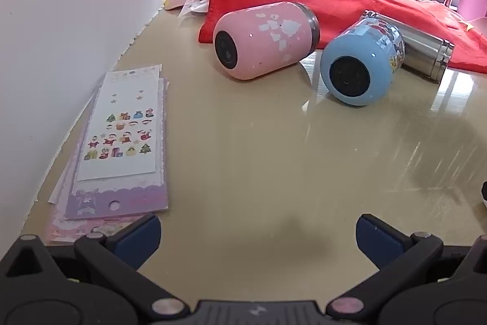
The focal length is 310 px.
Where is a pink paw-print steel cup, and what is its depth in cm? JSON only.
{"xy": [267, 40], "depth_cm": 31.7}
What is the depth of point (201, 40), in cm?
43.7
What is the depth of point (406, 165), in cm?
27.2
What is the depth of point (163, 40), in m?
0.45
